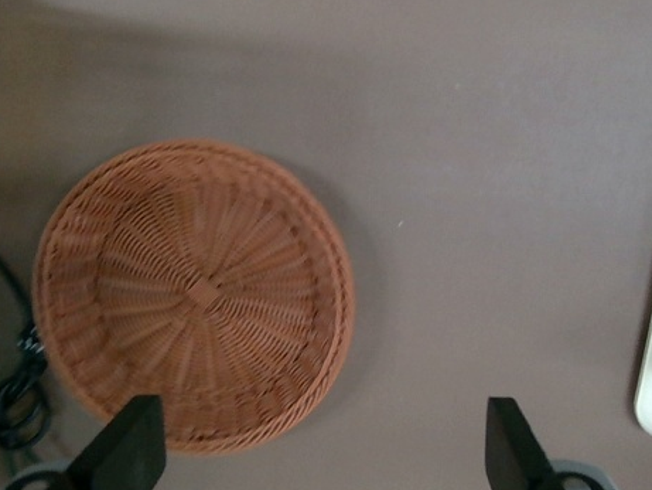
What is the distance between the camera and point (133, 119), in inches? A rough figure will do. 21 inches
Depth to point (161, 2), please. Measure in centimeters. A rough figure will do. 52 centimeters
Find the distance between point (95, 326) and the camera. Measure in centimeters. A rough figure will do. 56 centimeters
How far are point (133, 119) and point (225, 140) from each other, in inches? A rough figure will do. 4 inches
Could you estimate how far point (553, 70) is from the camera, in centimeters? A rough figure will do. 50 centimeters
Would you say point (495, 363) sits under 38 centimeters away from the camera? no
